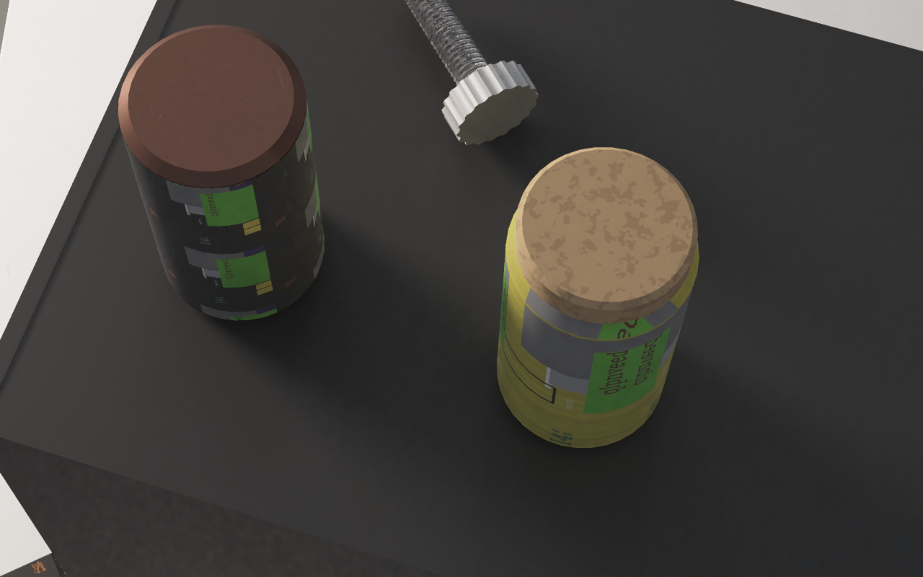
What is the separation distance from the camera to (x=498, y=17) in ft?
2.648

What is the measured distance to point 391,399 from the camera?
2.401 feet

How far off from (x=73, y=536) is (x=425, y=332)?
20.6 cm

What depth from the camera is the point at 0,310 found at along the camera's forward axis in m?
1.324

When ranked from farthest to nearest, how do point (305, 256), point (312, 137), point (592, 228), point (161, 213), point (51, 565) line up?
point (51, 565) > point (312, 137) > point (305, 256) > point (161, 213) > point (592, 228)

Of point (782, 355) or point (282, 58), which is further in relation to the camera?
point (782, 355)

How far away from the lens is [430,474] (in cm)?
71.9

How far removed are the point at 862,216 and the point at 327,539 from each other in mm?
258

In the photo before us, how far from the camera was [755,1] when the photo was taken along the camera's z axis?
1.441 metres

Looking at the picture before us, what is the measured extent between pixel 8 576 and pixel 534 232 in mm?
690

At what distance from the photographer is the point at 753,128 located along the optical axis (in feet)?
2.577

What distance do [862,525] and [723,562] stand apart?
0.056 metres

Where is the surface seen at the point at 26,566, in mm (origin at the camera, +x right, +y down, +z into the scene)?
(-281, 179, 1197)

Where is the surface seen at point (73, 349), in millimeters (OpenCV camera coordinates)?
(-155, 24, 739)

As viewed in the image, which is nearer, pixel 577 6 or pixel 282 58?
pixel 282 58

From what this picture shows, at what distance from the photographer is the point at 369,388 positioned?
0.734 m

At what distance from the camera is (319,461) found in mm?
721
